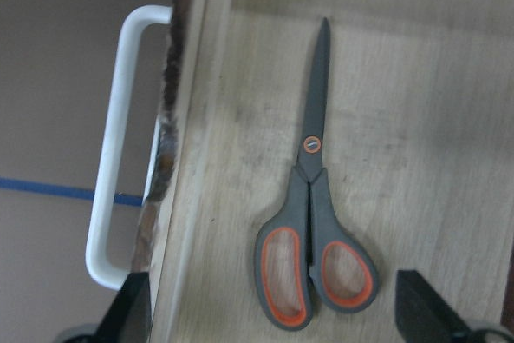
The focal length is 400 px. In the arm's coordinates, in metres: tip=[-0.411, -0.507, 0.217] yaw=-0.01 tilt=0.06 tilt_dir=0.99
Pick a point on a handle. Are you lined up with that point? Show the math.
Handle: pixel (108, 275)
Spot straight below the gripper: (252, 215)
Gap right in the picture ≈ -0.087 m
Gap up in the picture ≈ -0.028 m
Picture right, in the arm's axes = (cos(yaw), sin(yaw)) = (cos(-0.01), sin(-0.01)) = (1.000, -0.010)
Picture up, in the arm's axes = (-sin(yaw), cos(yaw)) = (0.010, 1.000)
Move = gap right × picture right + gap up × picture up = -0.087 × (1.000, -0.010) + (-0.028) × (0.010, 1.000) = (-0.087, -0.027) m
Goal = tip + move = (-0.411, -0.507) + (-0.087, -0.027) = (-0.498, -0.534) m
Length of the move = √((-0.087)² + (-0.027)²) = 0.091 m
Lined up (within 0.02 m)? 0.091 ≥ 0.02, so no
